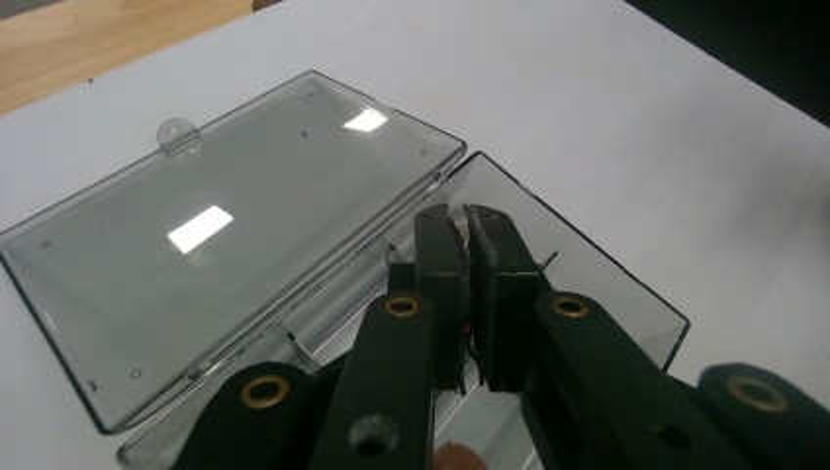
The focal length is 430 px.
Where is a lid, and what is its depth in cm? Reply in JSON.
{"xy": [165, 263], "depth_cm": 19.7}
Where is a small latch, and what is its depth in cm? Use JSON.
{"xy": [177, 136], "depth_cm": 23.1}
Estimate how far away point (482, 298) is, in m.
0.09
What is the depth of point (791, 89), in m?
0.40
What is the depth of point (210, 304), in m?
0.19
